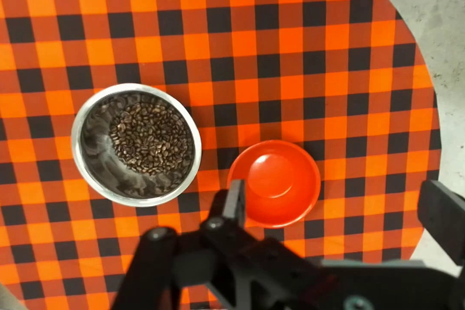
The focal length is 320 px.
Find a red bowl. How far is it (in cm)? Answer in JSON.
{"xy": [275, 166], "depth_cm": 59.0}
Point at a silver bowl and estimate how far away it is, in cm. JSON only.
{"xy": [137, 190], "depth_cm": 54.9}
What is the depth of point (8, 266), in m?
0.611
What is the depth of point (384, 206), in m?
0.630
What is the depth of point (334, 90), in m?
0.568
